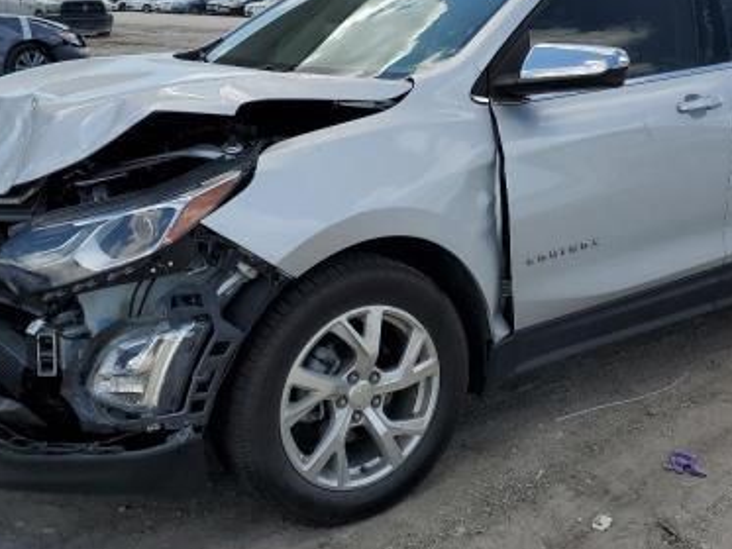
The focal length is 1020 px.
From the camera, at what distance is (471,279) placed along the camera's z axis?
3.18m

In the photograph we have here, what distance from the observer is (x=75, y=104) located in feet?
10.2

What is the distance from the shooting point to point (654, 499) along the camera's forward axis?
3284 millimetres

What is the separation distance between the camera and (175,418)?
2745 mm

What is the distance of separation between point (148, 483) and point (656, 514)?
155cm

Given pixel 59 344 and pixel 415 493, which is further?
pixel 415 493

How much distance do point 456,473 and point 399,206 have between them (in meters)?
1.03

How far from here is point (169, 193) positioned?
9.03 feet

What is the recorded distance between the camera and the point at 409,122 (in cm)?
306

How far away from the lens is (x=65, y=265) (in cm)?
270

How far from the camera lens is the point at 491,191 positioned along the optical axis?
3.18 meters

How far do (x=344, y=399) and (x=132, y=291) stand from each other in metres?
0.70

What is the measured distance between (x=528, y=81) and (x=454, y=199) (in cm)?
45

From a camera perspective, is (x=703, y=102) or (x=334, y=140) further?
(x=703, y=102)

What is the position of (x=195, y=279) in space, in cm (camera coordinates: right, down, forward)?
(-45, 1, 274)

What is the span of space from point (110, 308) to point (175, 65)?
1421 millimetres

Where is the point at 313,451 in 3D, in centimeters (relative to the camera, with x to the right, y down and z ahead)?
(-15, 52, 304)

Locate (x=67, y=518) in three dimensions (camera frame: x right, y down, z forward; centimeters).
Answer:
(-92, 75, 329)

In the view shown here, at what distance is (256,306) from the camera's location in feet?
9.03

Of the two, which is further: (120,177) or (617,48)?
(617,48)

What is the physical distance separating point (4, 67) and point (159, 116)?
11.0 metres
